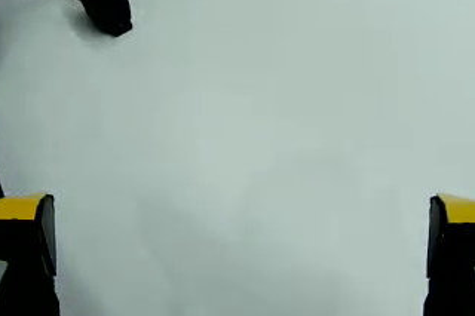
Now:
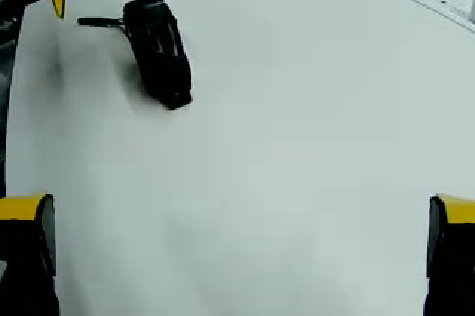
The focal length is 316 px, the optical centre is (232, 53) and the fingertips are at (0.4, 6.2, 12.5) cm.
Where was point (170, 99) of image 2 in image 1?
[115, 29]
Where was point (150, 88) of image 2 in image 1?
[97, 23]
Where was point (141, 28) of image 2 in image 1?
out of view
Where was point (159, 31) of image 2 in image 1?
out of view
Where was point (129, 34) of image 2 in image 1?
out of view
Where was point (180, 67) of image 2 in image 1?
[121, 2]
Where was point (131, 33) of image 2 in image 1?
out of view
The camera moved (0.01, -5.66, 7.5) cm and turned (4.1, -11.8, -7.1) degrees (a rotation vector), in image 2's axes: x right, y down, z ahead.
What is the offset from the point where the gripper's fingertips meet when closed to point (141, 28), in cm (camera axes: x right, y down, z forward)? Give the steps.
Match in image 1: out of view, so can't triangulate
Estimated depth ≈ 27.3 cm
Right of the camera ≈ -8.1 cm
Down from the camera ≈ -2.2 cm
Offset = (right, down, depth) − fingertips = (-8.1, -2.2, 27.3) − (0.4, 6.2, 12.5) = (-8.5, -8.4, 14.8) cm
Between the fingers? no
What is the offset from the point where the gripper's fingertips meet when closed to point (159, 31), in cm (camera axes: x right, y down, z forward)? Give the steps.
Match in image 1: out of view, so can't triangulate
Estimated depth ≈ 27.4 cm
Right of the camera ≈ -6.5 cm
Down from the camera ≈ -1.9 cm
Offset = (right, down, depth) − fingertips = (-6.5, -1.9, 27.4) − (0.4, 6.2, 12.5) = (-6.9, -8.1, 14.9) cm
Between the fingers? no
